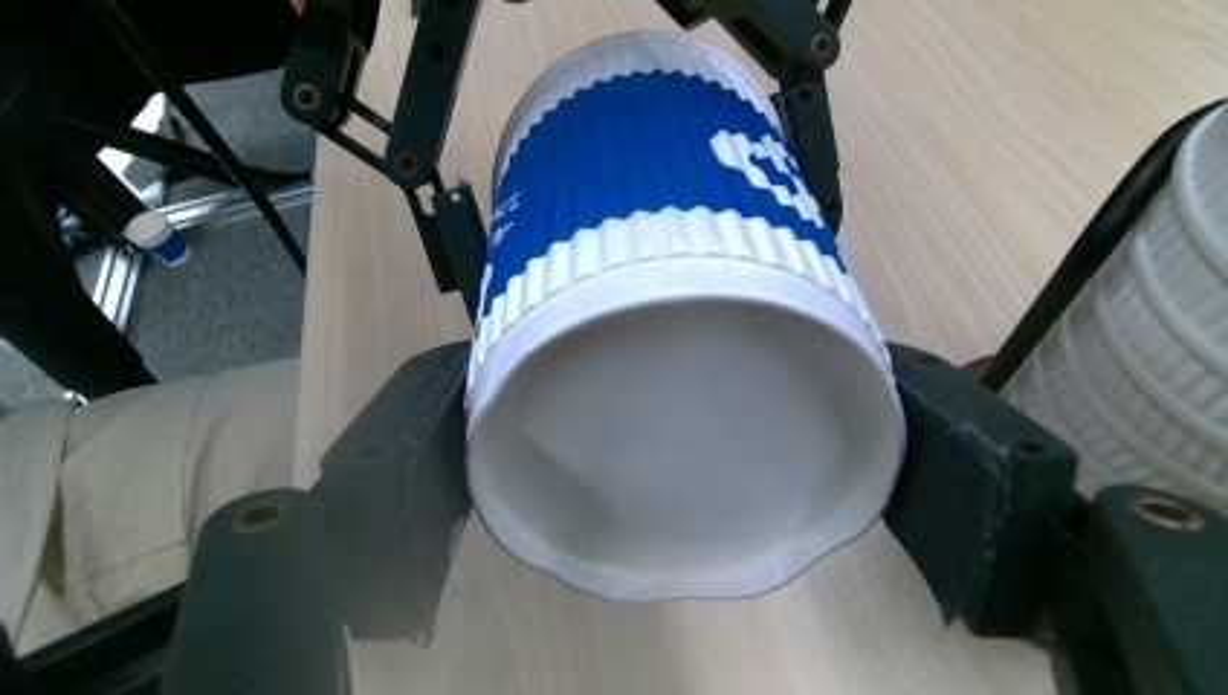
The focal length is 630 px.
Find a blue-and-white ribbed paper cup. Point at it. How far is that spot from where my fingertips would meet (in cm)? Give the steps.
Where the fingertips would meet: at (662, 382), depth ≈ 11.2 cm
Blue-and-white ribbed paper cup: at (687, 421), depth ≈ 7.6 cm
Forward = object depth - fingertip depth = 7.6 - 11.2 = -3.6 cm
Right of the fingertips ≈ 0.0 cm
Down from the fingertips ≈ 0.3 cm
Straight-line distance = √(forward² + right² + down²) = √((-3.6)² + 0.0² + 0.3²) = 3.6 cm
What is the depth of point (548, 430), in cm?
7.5
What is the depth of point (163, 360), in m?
1.107
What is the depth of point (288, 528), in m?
0.063
